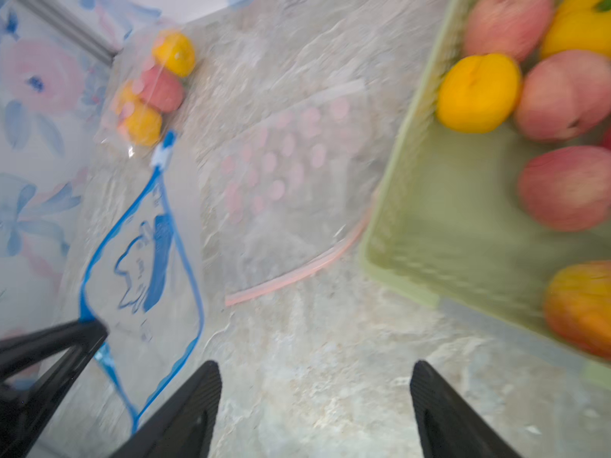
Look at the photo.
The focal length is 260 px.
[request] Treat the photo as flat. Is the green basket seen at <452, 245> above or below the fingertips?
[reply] above
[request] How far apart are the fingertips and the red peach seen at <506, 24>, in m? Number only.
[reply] 0.315
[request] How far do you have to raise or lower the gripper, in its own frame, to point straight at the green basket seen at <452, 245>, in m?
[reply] 0.043 down
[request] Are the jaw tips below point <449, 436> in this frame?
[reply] no
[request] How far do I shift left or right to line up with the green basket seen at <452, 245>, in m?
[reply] 0.135 to the right
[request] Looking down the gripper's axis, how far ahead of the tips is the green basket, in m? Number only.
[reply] 0.165
